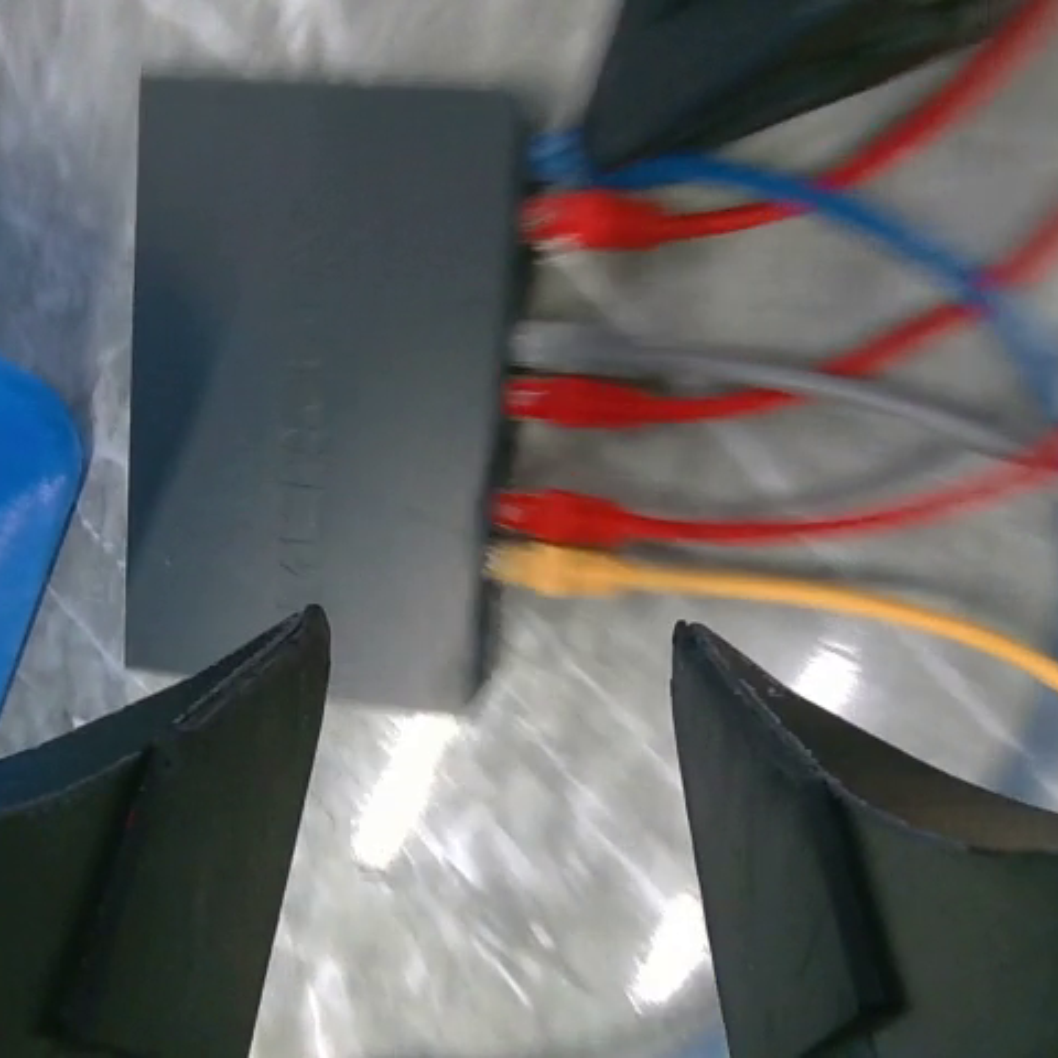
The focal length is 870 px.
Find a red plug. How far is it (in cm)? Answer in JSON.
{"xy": [571, 519], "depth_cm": 22.3}
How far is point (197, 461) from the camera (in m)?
0.23
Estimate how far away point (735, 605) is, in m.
0.24
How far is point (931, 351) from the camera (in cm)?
22.1
